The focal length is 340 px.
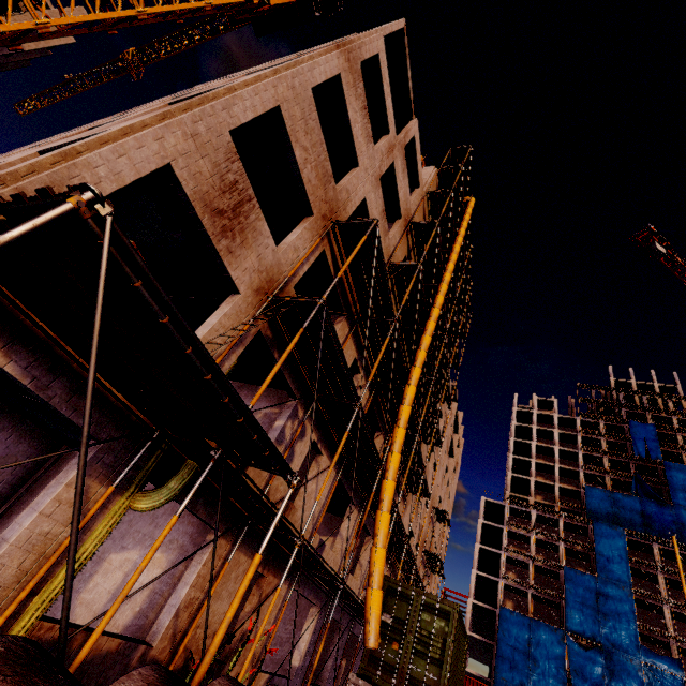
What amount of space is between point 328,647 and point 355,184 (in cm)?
2021

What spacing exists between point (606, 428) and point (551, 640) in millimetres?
43262

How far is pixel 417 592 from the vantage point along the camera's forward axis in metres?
11.0

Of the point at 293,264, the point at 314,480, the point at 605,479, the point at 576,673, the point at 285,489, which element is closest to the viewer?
the point at 293,264

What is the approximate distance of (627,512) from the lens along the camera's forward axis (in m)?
56.9

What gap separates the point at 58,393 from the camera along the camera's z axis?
4938 millimetres

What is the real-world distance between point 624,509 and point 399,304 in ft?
218

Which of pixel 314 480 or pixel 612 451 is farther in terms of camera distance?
pixel 612 451

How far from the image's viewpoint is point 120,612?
25.5 ft

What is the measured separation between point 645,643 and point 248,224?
73.7 m

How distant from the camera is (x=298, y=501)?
11.5 metres

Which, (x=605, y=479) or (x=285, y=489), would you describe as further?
(x=605, y=479)

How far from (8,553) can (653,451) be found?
85.8 m

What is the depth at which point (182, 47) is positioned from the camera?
42.8m

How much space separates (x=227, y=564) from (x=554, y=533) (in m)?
69.8

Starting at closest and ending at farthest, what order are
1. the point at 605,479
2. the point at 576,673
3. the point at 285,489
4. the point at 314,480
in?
the point at 285,489, the point at 314,480, the point at 576,673, the point at 605,479

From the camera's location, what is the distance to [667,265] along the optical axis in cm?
6531

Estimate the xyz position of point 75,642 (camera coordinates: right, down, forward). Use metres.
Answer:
(-4.26, 4.77, 5.46)

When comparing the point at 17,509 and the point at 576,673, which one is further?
the point at 576,673

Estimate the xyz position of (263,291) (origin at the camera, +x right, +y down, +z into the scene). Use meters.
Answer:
(-2.03, -1.32, 8.70)

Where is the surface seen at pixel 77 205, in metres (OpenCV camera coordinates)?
(-1.65, -0.86, 2.13)

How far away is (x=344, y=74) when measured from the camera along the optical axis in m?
11.3

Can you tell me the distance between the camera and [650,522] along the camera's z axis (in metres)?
55.2
